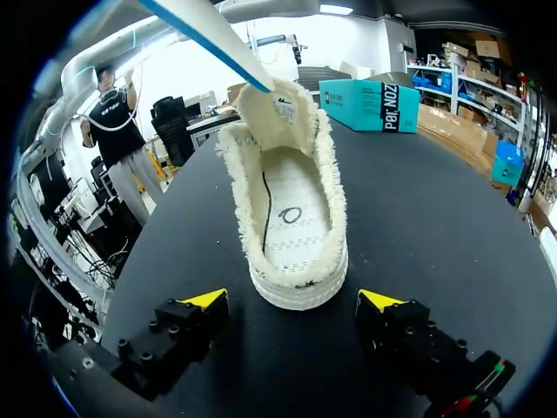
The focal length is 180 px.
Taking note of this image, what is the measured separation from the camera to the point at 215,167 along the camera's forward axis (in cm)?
33.2

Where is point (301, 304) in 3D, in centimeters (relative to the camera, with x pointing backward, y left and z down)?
(-11.4, -0.8, 5.6)

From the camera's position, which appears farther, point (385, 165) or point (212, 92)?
point (212, 92)

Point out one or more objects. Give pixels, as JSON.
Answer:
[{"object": "raised tongue", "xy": [274, 108]}]

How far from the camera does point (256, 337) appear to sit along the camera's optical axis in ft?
0.37

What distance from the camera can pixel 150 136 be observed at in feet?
7.88

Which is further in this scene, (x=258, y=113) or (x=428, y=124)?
(x=428, y=124)

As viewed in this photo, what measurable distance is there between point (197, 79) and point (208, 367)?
3765 millimetres

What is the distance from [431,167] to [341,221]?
12.70 inches

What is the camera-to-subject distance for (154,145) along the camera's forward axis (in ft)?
7.99

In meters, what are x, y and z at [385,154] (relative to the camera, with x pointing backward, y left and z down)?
(-0.309, -0.190, -0.132)

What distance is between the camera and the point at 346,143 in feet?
1.18

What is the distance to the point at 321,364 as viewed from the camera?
95 millimetres

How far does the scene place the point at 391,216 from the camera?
0.19m

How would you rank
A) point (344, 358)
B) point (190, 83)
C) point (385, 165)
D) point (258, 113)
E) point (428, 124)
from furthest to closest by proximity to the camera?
point (190, 83)
point (428, 124)
point (385, 165)
point (258, 113)
point (344, 358)

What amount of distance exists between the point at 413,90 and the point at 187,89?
356.4cm

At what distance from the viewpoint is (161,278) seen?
15.6 centimetres

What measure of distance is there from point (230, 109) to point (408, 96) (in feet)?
4.75
